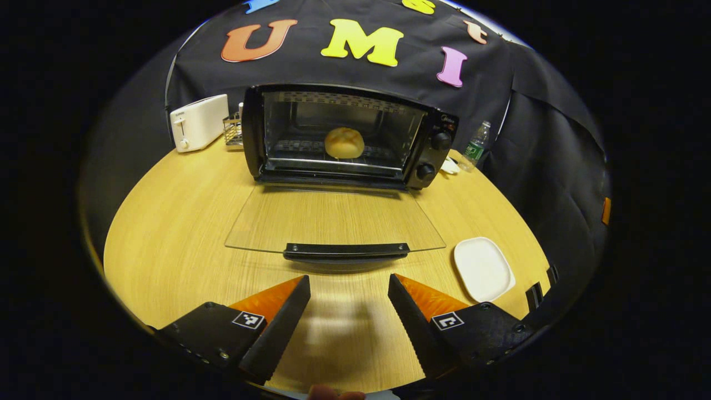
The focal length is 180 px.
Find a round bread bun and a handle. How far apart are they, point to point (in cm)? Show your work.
Round bread bun: pixel (344, 143), depth ~ 26.1 cm
Handle: pixel (309, 253), depth ~ 16.1 cm
Offset across the image ~ 16.4 cm
Depth offset = 26.1 - 16.1 = 10.0 cm
Distance = sqrt(offset across the image**2 + depth offset**2) = sqrt(16.4**2 + 10.0**2) = 19.2 cm
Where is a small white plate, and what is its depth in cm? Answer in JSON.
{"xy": [480, 260], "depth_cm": 21.5}
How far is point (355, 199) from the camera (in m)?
0.281
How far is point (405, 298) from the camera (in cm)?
10.3
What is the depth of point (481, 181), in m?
0.443
